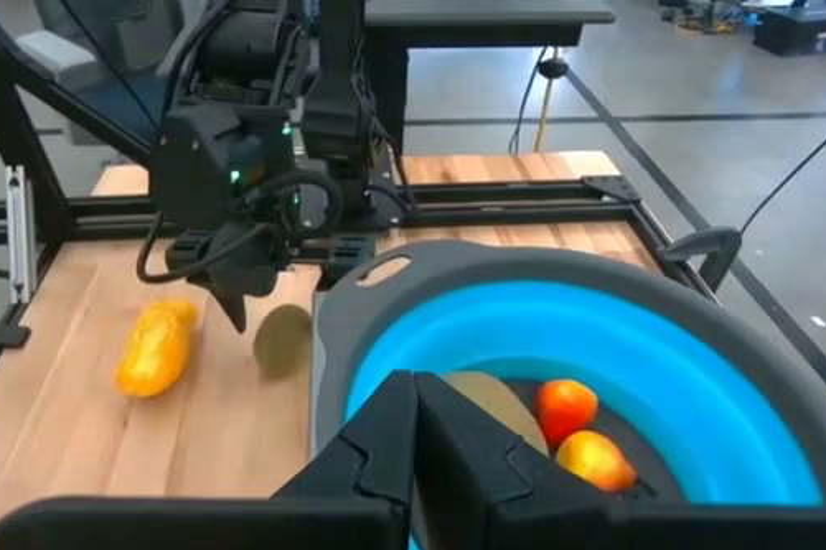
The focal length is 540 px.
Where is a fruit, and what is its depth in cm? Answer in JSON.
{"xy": [589, 453], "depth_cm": 25.8}
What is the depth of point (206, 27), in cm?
37.5
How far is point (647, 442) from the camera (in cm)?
26.9
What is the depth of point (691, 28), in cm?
387.9
